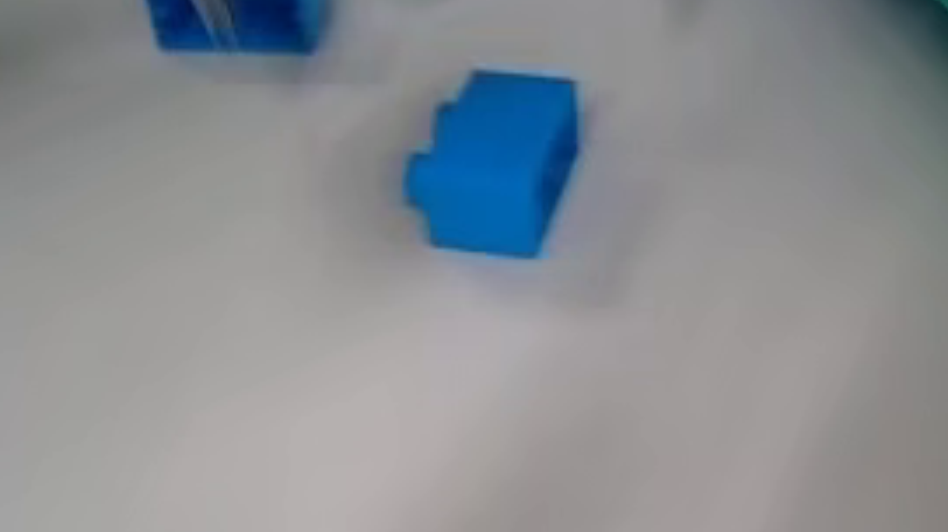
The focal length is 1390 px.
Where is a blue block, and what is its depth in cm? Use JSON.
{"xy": [487, 180], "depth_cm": 22.6}
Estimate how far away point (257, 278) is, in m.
0.23
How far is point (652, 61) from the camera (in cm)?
27.4
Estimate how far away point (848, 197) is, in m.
0.24
